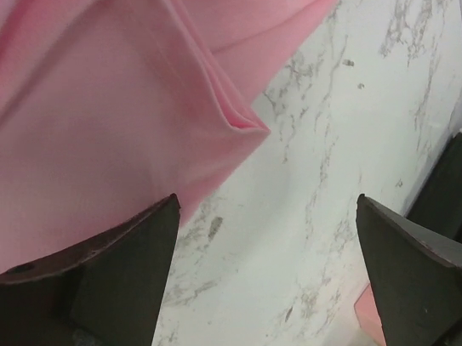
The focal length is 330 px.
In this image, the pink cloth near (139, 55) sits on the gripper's left.
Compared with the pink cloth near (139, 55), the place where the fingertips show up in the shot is lower.
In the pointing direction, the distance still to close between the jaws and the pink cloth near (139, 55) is 31mm.
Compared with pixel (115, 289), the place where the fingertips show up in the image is higher.
